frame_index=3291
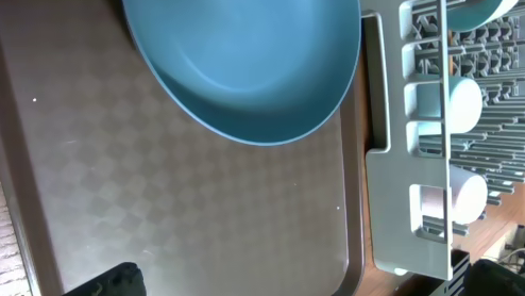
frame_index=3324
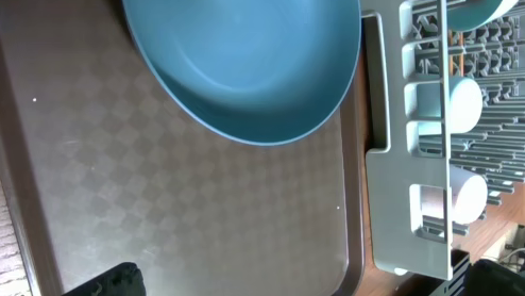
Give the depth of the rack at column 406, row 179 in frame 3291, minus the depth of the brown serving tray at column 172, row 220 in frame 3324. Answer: 12.2 centimeters
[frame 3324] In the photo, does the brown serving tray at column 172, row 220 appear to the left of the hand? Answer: yep
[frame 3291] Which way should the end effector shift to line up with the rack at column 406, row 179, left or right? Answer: right
